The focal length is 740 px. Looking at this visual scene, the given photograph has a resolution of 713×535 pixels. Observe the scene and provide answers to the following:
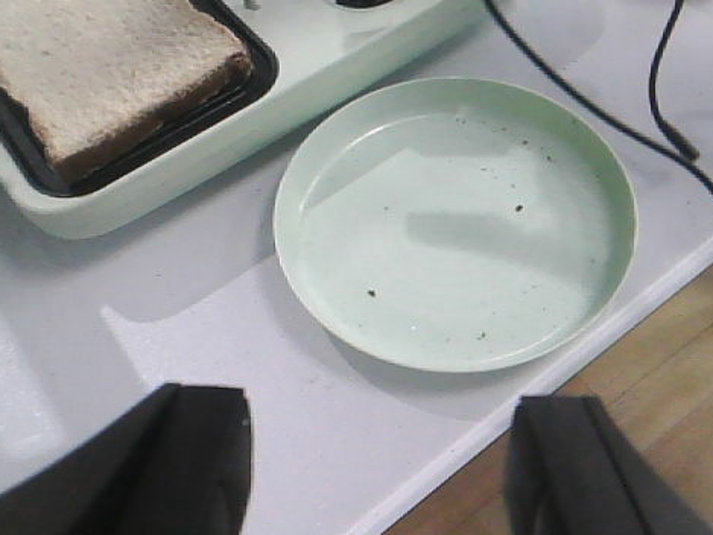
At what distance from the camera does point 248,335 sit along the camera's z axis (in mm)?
374

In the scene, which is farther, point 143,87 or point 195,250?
point 195,250

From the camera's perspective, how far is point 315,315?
1.161ft

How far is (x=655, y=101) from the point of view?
43.2 centimetres

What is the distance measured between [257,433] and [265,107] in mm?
160

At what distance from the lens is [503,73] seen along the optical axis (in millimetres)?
455

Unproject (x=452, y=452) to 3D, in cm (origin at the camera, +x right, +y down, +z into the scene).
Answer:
(4.3, 8.4, 33.6)

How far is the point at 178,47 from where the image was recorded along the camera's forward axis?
36.5 cm

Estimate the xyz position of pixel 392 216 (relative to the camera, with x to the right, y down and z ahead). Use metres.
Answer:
(0.020, -0.027, 0.399)

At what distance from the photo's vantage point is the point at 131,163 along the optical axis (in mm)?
357

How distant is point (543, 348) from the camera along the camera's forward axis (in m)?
0.345

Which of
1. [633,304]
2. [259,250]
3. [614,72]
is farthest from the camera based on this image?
[614,72]

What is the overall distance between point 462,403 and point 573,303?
7.5 cm

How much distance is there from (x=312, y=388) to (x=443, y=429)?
0.213 ft

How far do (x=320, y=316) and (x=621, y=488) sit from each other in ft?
0.898

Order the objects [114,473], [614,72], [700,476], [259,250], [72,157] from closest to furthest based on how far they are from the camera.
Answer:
1. [114,473]
2. [72,157]
3. [259,250]
4. [614,72]
5. [700,476]

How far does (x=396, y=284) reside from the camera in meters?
0.377

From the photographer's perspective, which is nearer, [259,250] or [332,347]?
[332,347]

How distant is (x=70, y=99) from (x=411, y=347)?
7.75 inches

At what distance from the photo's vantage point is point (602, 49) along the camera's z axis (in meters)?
0.460

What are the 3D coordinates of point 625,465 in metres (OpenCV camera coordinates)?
(0.034, 0.025, 0.093)

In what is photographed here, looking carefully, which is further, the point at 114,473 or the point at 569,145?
the point at 569,145

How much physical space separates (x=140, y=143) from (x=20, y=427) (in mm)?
145
